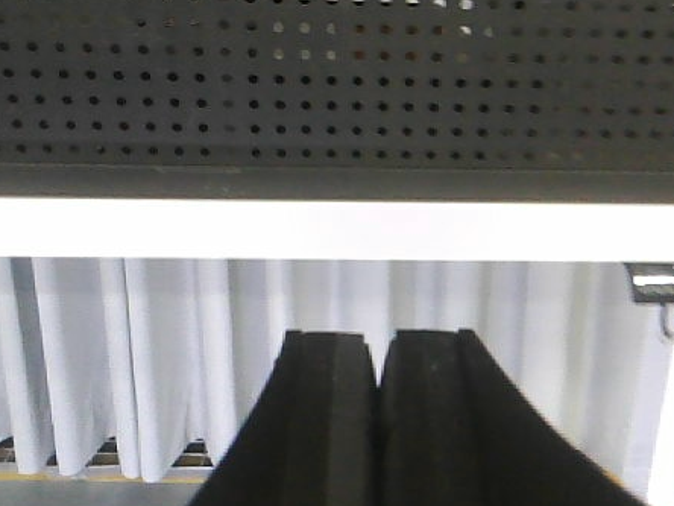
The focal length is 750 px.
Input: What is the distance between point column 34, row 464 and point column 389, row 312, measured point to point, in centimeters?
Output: About 71.8 centimeters.
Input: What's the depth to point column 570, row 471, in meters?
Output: About 0.081 meters.
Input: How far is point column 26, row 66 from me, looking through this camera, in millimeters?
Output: About 454 millimeters.
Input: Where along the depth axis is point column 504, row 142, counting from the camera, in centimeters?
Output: About 47.5 centimeters.
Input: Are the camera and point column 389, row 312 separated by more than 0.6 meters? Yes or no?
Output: Yes.
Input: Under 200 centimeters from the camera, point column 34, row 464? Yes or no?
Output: Yes.
